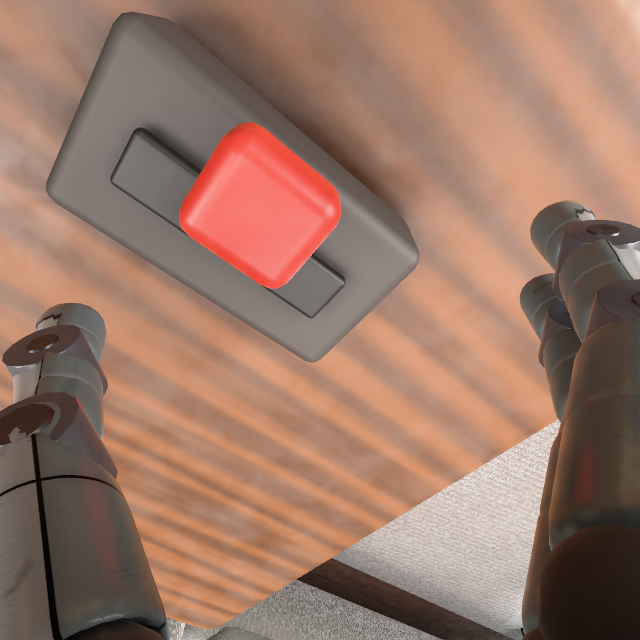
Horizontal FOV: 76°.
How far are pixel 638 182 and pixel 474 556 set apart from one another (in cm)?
205.3

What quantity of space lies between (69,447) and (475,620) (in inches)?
110.65

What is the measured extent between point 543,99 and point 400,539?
1924 mm

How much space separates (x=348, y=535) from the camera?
42.3 cm

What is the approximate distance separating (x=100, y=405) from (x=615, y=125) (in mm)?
260

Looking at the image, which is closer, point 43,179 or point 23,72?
point 23,72

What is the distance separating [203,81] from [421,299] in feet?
0.572

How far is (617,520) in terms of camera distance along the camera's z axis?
41mm

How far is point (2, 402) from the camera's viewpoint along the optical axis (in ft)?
1.079

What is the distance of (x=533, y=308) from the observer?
0.402 feet

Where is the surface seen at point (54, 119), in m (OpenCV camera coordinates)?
(-0.138, -0.104, 0.214)

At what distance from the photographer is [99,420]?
0.092 meters

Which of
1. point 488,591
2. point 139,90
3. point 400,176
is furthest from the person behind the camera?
point 488,591

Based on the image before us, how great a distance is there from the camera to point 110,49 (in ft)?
0.503

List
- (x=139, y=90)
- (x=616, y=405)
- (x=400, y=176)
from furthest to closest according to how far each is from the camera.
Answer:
(x=400, y=176) → (x=139, y=90) → (x=616, y=405)

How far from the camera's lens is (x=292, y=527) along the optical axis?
16.41 inches

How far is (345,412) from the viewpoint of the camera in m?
0.326

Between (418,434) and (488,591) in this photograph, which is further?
(488,591)

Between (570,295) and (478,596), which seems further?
(478,596)

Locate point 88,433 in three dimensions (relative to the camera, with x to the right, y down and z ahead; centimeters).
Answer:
(-4.6, 2.3, 8.2)

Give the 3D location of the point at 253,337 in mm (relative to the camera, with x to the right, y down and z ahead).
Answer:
(-47, 12, 288)

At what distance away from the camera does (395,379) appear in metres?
0.306

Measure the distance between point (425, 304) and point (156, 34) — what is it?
19.9 centimetres
